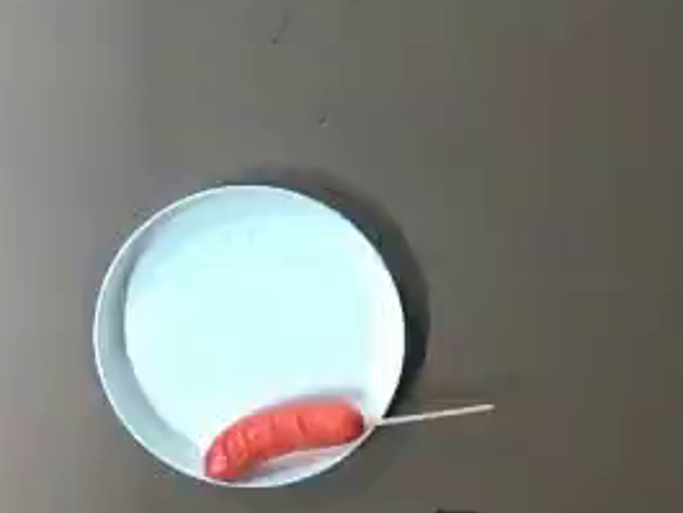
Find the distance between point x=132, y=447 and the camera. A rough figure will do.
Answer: 62 cm
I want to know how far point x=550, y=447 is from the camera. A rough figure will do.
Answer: 64 cm
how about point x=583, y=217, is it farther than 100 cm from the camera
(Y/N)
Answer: N
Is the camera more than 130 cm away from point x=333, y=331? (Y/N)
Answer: N
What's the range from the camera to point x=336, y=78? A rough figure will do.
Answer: 59 cm
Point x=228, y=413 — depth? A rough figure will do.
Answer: 62 cm
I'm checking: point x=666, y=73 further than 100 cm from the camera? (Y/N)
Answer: N
